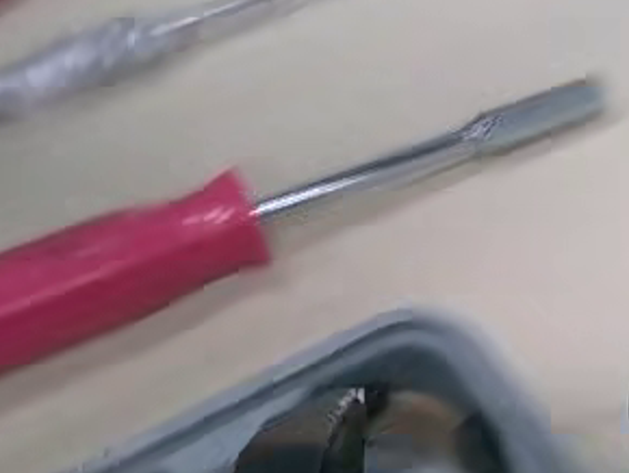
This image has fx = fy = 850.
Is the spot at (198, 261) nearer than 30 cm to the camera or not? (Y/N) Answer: Y.
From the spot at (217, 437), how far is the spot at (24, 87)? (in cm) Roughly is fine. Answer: 14 cm.
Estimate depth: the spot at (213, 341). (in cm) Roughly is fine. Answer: 21 cm.
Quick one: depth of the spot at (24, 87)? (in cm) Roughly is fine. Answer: 27 cm.
